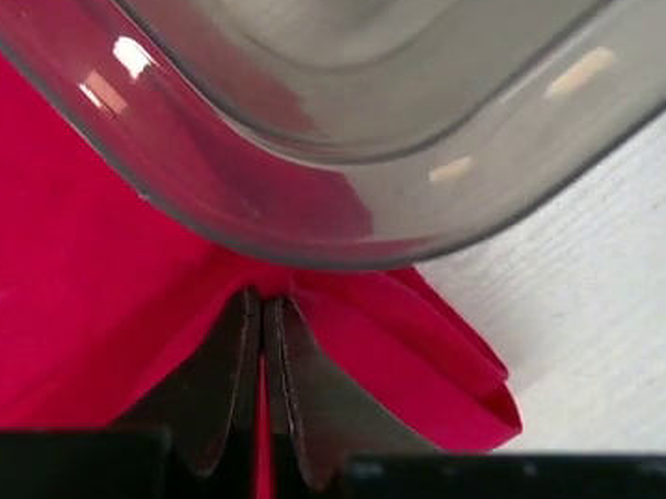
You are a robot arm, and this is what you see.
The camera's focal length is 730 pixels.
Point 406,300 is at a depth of 20cm.
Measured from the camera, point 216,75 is 18cm away.
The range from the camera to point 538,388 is 21cm.
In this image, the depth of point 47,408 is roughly 20cm.
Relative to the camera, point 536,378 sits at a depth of 21cm.
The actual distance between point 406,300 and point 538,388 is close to 5cm.
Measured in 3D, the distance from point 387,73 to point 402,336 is 7cm.
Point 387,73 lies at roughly 18cm from the camera.
